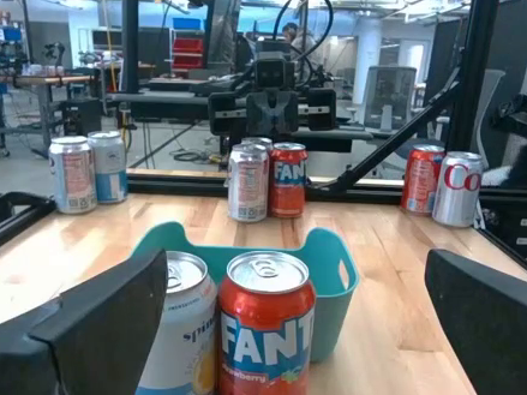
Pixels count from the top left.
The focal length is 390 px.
1. Report fingertip-to-orange can at column 267, row 297 range. Report lengths in mm. Number only.
124
